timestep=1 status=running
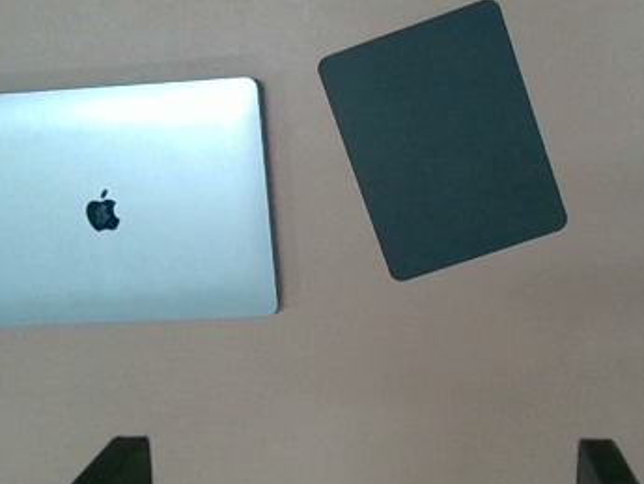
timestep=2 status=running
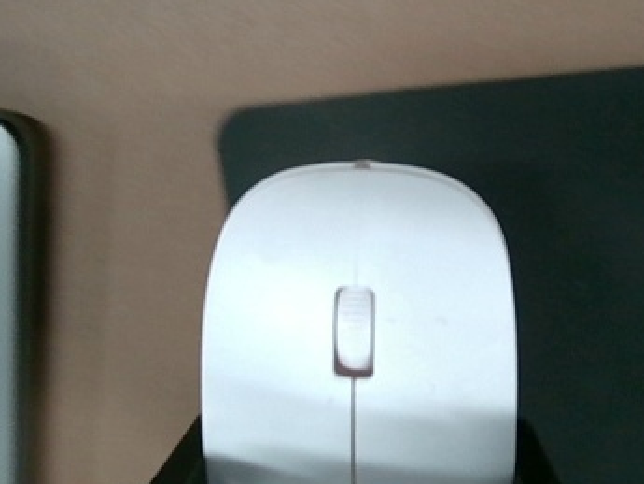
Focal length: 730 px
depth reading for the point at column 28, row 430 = 24 centimetres.
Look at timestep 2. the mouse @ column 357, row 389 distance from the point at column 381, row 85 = 10 centimetres.
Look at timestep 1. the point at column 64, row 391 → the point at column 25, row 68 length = 30 centimetres.
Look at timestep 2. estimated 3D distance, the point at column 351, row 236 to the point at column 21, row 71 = 14 centimetres.
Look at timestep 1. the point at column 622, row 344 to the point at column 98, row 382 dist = 49 centimetres.
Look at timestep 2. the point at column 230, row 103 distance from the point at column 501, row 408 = 12 centimetres.
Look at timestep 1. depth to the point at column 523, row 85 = 60 centimetres.
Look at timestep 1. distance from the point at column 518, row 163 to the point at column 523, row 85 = 7 centimetres.
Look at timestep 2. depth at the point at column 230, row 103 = 20 centimetres.
